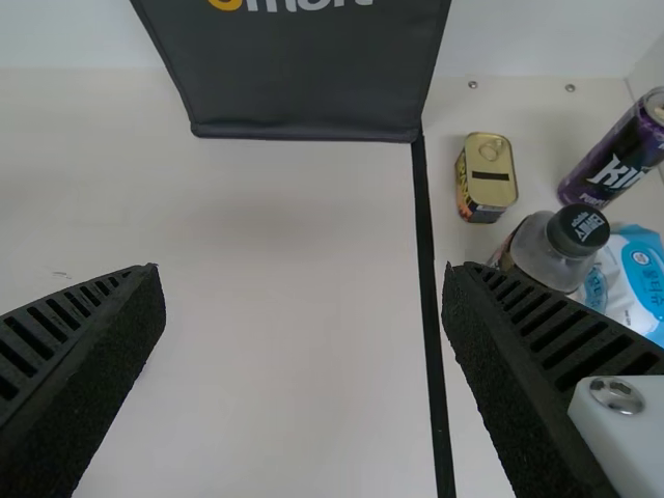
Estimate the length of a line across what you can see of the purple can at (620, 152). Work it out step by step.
Real size ≈ 5.5 cm
Opposite edges: (605, 137), (644, 176)
Size in the image = √((644 - 605)² + (176 - 137)²) = 55 px
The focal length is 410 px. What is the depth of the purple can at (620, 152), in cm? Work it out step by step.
Distance from the camera = focal length × real size / size in the image = 410 × 5.5 / 55 = 41.0 cm
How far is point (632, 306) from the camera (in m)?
0.404
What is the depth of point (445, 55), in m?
0.572
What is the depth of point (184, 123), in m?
0.551
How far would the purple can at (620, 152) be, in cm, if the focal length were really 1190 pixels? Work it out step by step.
Distance from the camera = focal length × real size / size in the image = 1190 × 5.5 / 55 = 119.0 cm
